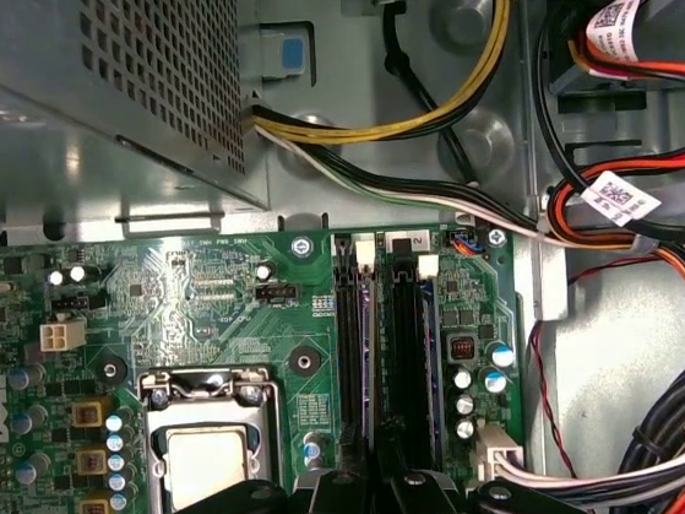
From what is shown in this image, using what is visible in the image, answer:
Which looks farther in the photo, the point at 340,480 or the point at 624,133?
the point at 624,133

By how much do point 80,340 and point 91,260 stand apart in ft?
0.100

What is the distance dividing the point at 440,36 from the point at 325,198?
79mm

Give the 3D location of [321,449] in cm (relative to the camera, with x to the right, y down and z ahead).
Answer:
(-0.8, 7.2, 18.2)

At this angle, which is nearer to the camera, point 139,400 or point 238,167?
point 238,167

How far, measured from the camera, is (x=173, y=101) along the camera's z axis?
0.309ft

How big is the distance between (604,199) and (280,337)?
0.388ft

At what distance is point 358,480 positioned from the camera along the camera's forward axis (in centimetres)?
10.3

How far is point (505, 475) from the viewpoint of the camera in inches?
6.37

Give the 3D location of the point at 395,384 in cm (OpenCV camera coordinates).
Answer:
(1.8, 4.4, 16.8)

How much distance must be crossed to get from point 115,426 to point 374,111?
0.508ft

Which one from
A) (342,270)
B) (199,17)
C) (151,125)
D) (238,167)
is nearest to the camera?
(151,125)

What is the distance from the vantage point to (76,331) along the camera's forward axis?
0.180 metres

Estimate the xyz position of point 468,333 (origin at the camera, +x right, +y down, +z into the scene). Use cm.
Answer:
(4.6, 2.8, 17.8)

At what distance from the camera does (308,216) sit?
19.2cm

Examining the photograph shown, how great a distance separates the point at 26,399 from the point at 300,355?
0.109m

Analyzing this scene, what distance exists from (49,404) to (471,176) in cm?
18.6

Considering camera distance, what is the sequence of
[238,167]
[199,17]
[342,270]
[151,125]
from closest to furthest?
1. [151,125]
2. [199,17]
3. [238,167]
4. [342,270]

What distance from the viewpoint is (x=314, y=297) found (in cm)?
18.3

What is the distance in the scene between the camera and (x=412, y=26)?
7.54 inches

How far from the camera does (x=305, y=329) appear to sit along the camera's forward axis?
0.183 meters

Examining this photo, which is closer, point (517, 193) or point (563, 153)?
point (563, 153)

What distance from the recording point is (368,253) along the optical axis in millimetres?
167
